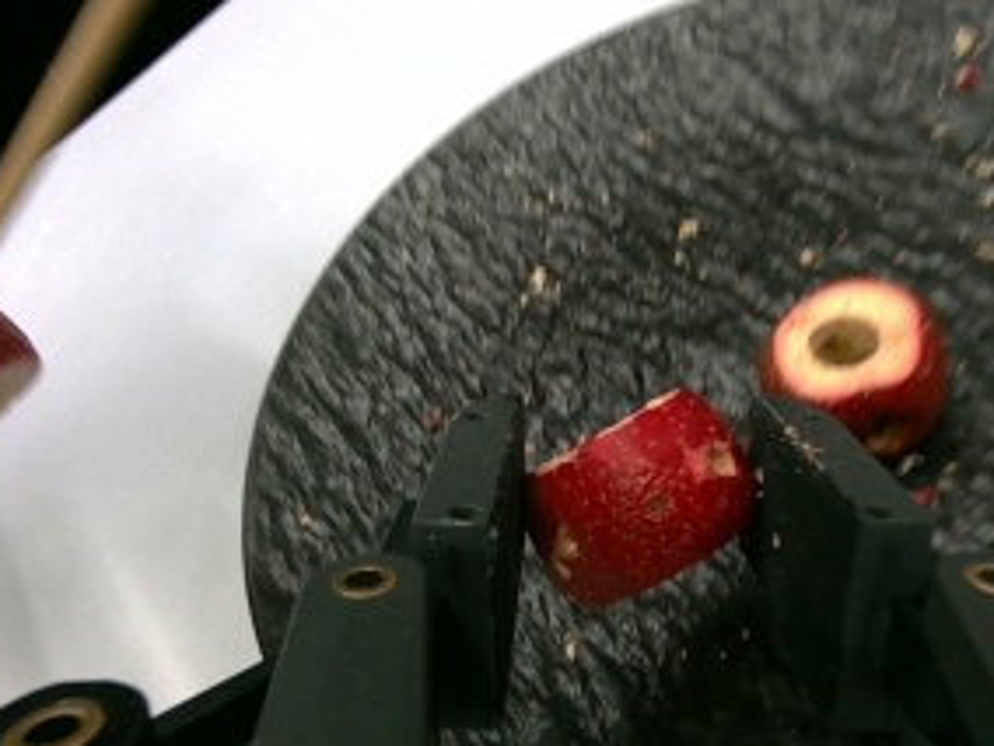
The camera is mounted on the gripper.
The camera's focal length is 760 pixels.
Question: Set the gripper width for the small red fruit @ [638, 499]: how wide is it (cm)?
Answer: Around 2.0 cm, I'd say.

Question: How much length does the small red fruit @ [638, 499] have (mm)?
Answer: Maybe 29 mm.

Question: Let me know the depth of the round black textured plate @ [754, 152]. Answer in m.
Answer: That's 0.177 m.

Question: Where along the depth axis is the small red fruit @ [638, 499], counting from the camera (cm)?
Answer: 9.5 cm.

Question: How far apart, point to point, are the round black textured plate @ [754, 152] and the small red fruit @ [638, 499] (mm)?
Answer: Somewhere around 115 mm.

